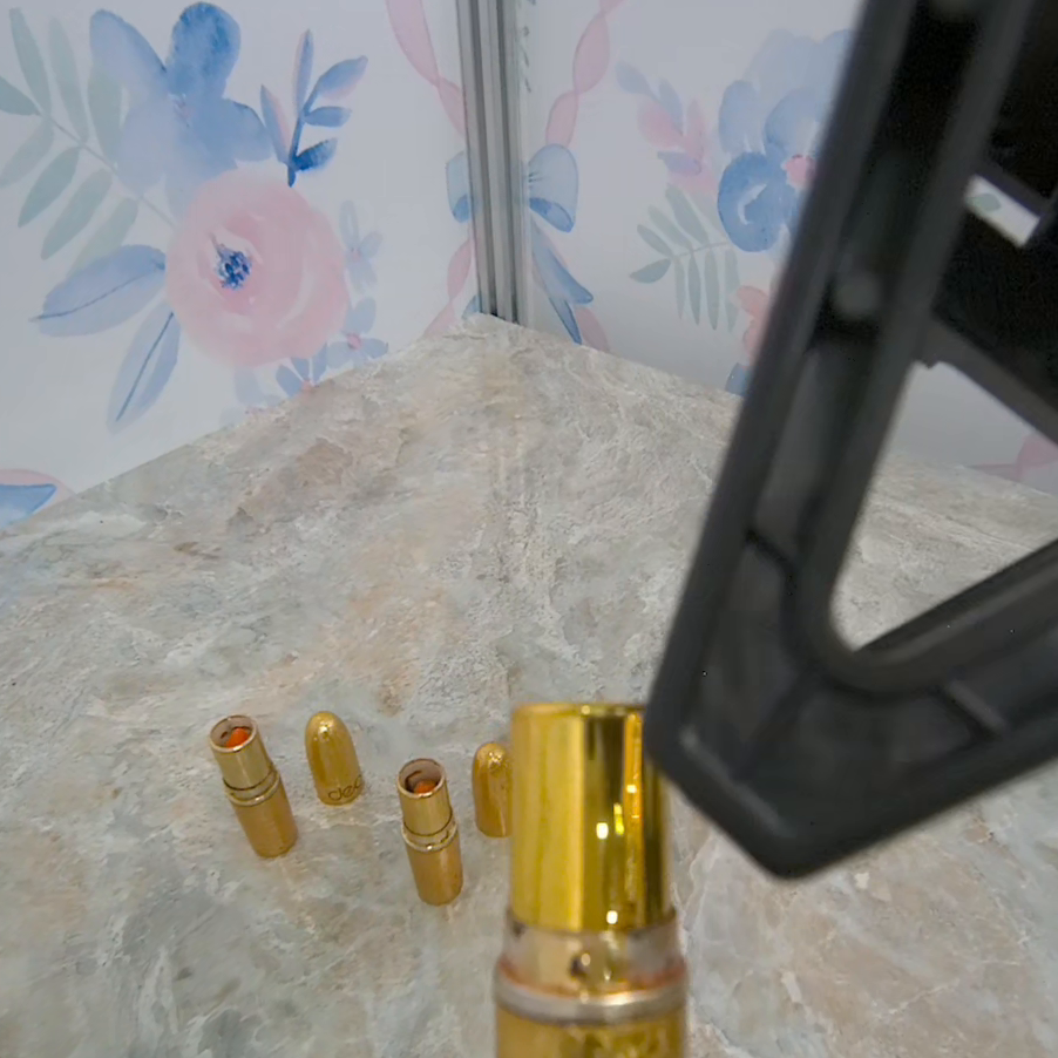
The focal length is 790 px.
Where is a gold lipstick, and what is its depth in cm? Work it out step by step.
Location: (589, 982)
Edges: (497, 1024), (684, 1022)
Size in the image = √((684 - 497)² + (1024 - 1022)²) = 187 px
Real size ≈ 1.7 cm
Depth = focal length · real size / size in the image = 790 · 1.7 / 187 = 7.2 cm
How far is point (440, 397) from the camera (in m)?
0.602
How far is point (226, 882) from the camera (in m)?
0.308
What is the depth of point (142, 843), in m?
0.320
